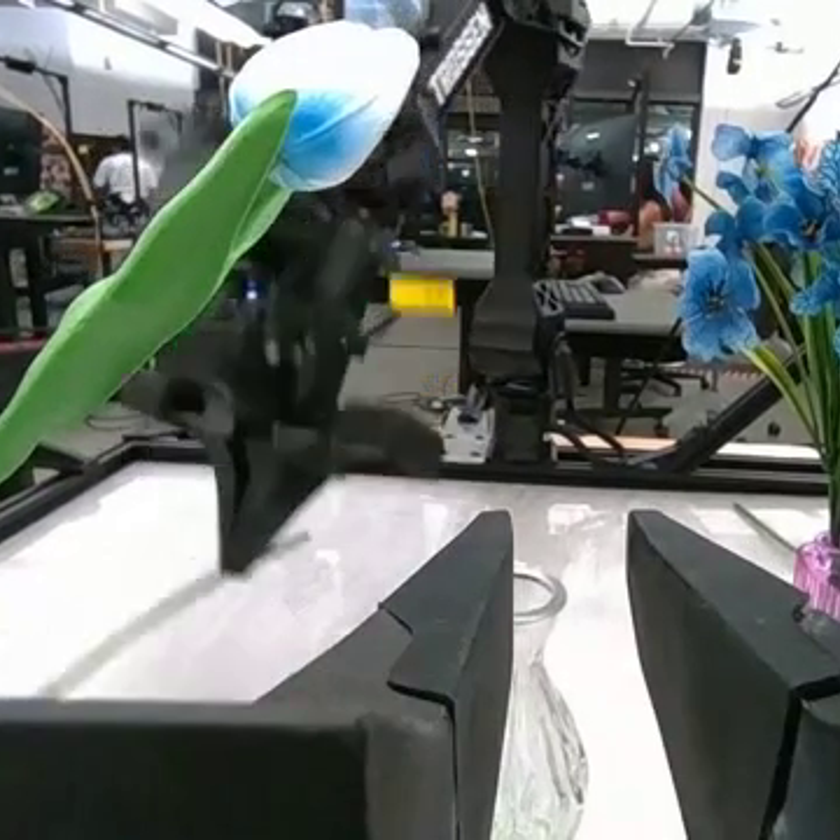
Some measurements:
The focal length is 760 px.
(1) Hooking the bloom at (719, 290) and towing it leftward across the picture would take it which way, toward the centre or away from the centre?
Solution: toward the centre
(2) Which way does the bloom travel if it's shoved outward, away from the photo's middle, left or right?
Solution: right
